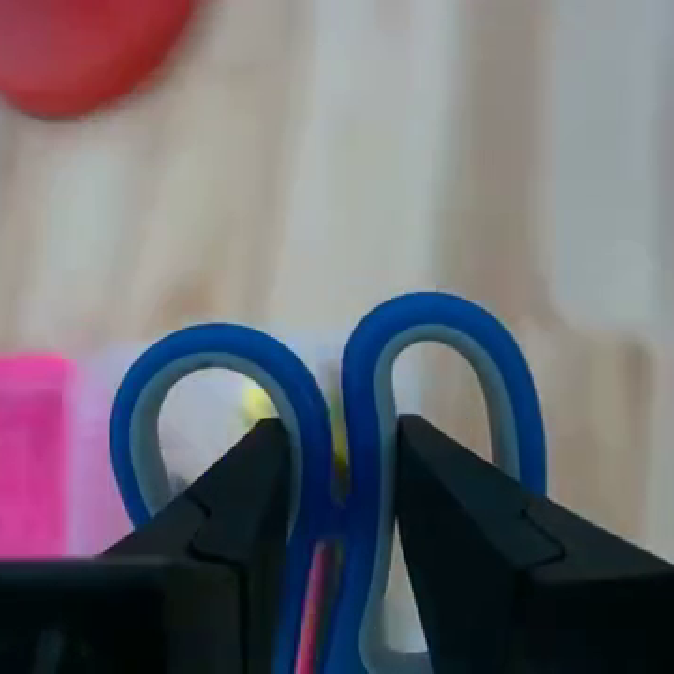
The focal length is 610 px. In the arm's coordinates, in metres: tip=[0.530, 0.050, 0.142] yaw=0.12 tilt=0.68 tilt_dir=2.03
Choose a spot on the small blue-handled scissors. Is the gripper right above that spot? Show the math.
Small blue-handled scissors: at (422, 317)
Going straight down, the gripper lands at: (346, 448)
Offset right in the image ~ 0.016 m
Offset up in the image ~ 0.020 m
Image right, in the arm's axes = (cos(yaw), sin(yaw)) = (cos(0.12), sin(0.12)) = (0.993, 0.120)
Image up, in the arm's axes = (-sin(yaw), cos(yaw)) = (-0.120, 0.993)
Move = offset right * image right + offset up * image up = 0.016 * (0.993, 0.120) + 0.020 * (-0.120, 0.993) = (0.013, 0.022) m
New position = tip + move = (0.530, 0.050) + (0.013, 0.022) = (0.543, 0.072) m
Distance to move = sqrt(0.013**2 + 0.022**2) = 0.026 m
Lined up (within 0.02 m)? 0.026 >= 0.02, so no
